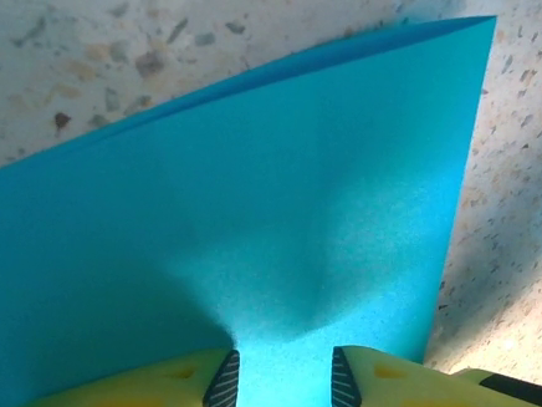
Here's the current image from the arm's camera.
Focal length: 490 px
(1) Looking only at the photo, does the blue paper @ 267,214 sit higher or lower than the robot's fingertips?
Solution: higher
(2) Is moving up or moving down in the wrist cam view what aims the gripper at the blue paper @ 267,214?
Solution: up
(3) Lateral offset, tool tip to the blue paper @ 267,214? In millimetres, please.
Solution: left by 2 millimetres
